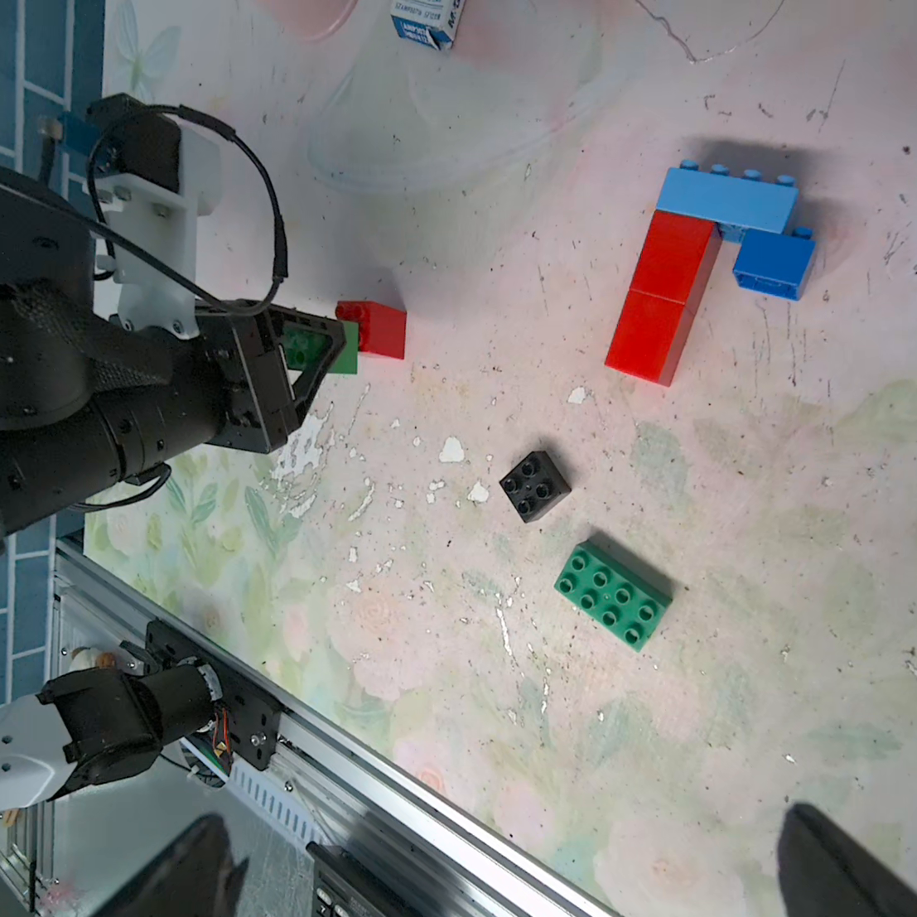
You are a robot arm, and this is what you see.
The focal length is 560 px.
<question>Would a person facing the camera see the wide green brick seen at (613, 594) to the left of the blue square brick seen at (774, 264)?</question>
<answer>no</answer>
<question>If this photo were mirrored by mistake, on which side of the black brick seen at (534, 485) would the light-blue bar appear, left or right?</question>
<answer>left</answer>
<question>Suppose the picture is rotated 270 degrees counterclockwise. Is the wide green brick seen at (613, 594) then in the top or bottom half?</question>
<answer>bottom</answer>
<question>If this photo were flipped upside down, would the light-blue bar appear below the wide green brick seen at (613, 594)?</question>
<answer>yes</answer>
